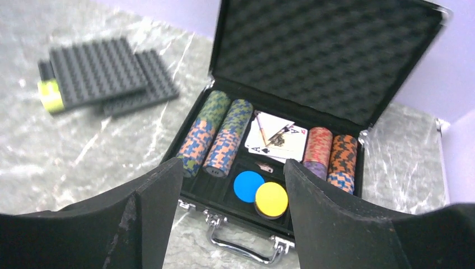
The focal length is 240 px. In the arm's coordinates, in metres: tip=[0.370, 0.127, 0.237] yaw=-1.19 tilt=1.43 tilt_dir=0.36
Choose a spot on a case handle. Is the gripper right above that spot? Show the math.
Case handle: at (215, 219)
Where the gripper would land: (216, 228)
Gap right in the picture ≈ -0.002 m
Gap up in the picture ≈ 0.011 m
Picture right, in the arm's axes = (cos(yaw), sin(yaw)) = (cos(-1.19), sin(-1.19)) = (0.372, -0.928)
Picture up, in the arm's axes = (-sin(yaw), cos(yaw)) = (0.928, 0.372)
Move = gap right · picture right + gap up · picture up = -0.002 · (0.372, -0.928) + 0.011 · (0.928, 0.372) = (0.009, 0.006) m
Goal = tip + move = (0.370, 0.127) + (0.009, 0.006) = (0.379, 0.133) m
Distance to move = √(0.009² + 0.006²) = 0.011 m
Lined up (within 0.02 m)? 0.011 < 0.02, so yes
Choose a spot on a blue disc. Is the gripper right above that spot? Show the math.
Blue disc: at (250, 180)
Where the gripper would land: (216, 228)
Gap right in the picture ≈ 0.049 m
Gap up in the picture ≈ 0.075 m
Picture right, in the arm's axes = (cos(yaw), sin(yaw)) = (cos(-1.19), sin(-1.19)) = (0.372, -0.928)
Picture up, in the arm's axes = (-sin(yaw), cos(yaw)) = (0.928, 0.372)
Move = gap right · picture right + gap up · picture up = 0.049 · (0.372, -0.928) + 0.075 · (0.928, 0.372) = (0.088, -0.018) m
Goal = tip + move = (0.370, 0.127) + (0.088, -0.018) = (0.458, 0.109) m
Distance to move = √(0.088² + (-0.018)²) = 0.090 m
Lined up (within 0.02 m)? 0.090 ≥ 0.02, so no
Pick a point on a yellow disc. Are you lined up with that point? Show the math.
Yellow disc: at (271, 194)
Where the gripper would land: (216, 228)
Gap right in the picture ≈ 0.080 m
Gap up in the picture ≈ 0.051 m
Picture right, in the arm's axes = (cos(yaw), sin(yaw)) = (cos(-1.19), sin(-1.19)) = (0.372, -0.928)
Picture up, in the arm's axes = (-sin(yaw), cos(yaw)) = (0.928, 0.372)
Move = gap right · picture right + gap up · picture up = 0.080 · (0.372, -0.928) + 0.051 · (0.928, 0.372) = (0.077, -0.055) m
Goal = tip + move = (0.370, 0.127) + (0.077, -0.055) = (0.447, 0.072) m
Distance to move = √(0.077² + (-0.055)²) = 0.095 m
Lined up (within 0.02 m)? 0.095 ≥ 0.02, so no
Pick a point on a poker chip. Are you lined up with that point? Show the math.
Poker chip: at (223, 151)
Where the gripper would land: (216, 228)
Gap right in the picture ≈ 0.003 m
Gap up in the picture ≈ 0.105 m
Picture right, in the arm's axes = (cos(yaw), sin(yaw)) = (cos(-1.19), sin(-1.19)) = (0.372, -0.928)
Picture up, in the arm's axes = (-sin(yaw), cos(yaw)) = (0.928, 0.372)
Move = gap right · picture right + gap up · picture up = 0.003 · (0.372, -0.928) + 0.105 · (0.928, 0.372) = (0.099, 0.036) m
Goal = tip + move = (0.370, 0.127) + (0.099, 0.036) = (0.469, 0.163) m
Distance to move = √(0.099² + 0.036²) = 0.105 m
Lined up (within 0.02 m)? 0.105 ≥ 0.02, so no
